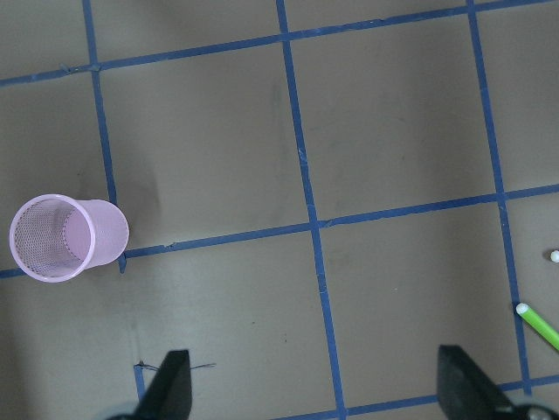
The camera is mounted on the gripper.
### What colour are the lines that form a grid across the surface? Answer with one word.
Blue

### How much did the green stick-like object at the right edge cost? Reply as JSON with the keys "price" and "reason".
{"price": null, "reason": "The photo doesn't show what it cost."}

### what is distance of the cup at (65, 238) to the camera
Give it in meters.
0.510

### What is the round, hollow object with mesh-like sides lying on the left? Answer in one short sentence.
It looks like a mesh cup or pen holder lying on its side.

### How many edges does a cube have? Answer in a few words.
Twelve edges

